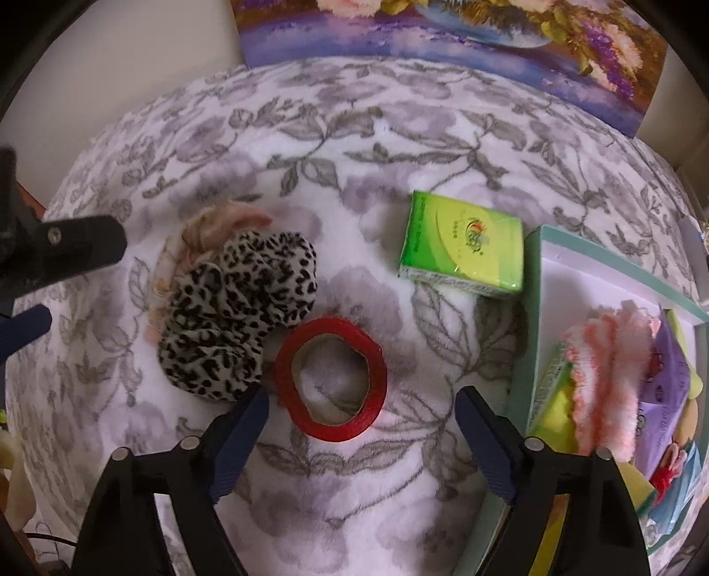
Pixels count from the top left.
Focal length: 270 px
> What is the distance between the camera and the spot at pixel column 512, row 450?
6.5 cm.
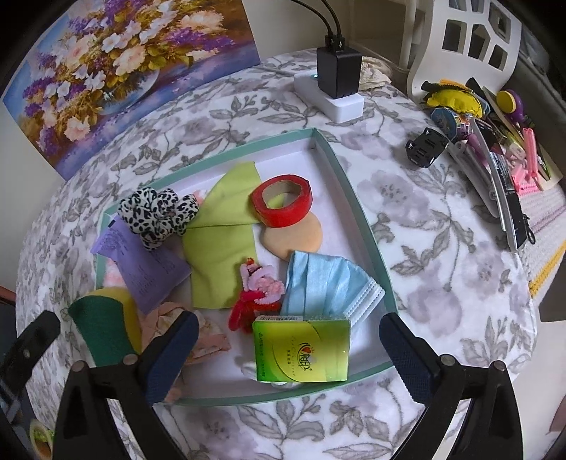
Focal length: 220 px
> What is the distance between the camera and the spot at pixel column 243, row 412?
15.1 cm.
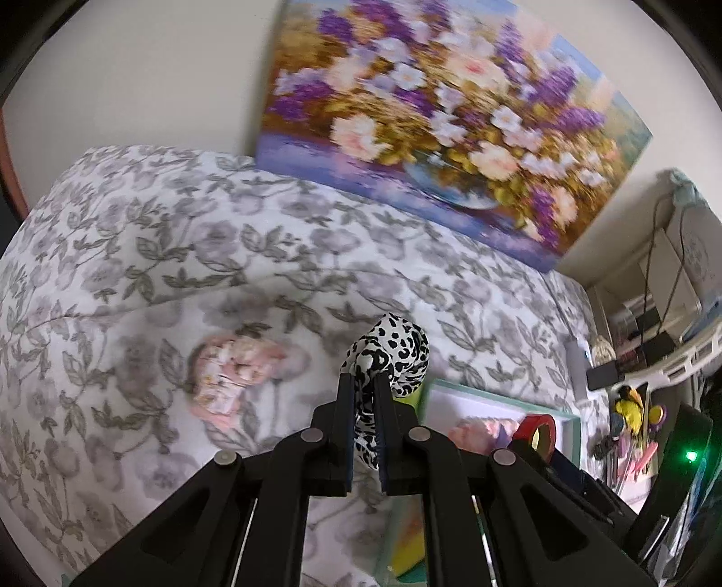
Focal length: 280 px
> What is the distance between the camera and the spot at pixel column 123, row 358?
21.2 cm.
